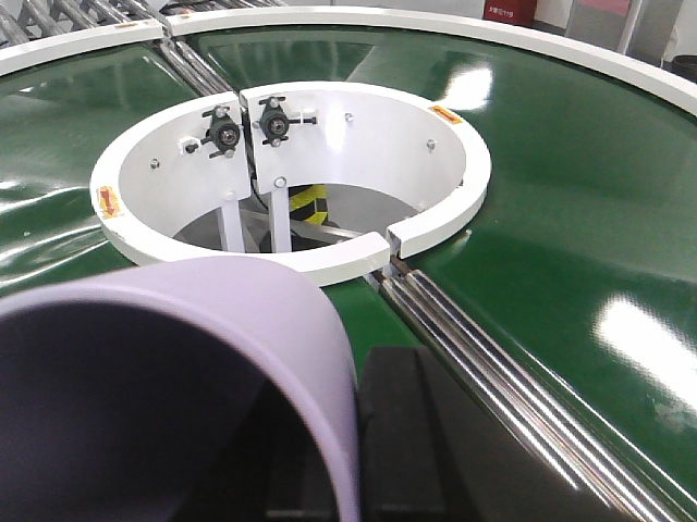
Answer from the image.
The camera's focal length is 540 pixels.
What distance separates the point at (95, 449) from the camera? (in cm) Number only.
14.6
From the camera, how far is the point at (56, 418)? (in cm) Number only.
13.6
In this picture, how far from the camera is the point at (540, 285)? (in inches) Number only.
27.8
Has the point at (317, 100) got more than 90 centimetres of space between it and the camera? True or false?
true
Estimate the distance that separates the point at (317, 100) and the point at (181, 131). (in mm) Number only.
288
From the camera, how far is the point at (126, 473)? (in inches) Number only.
6.0
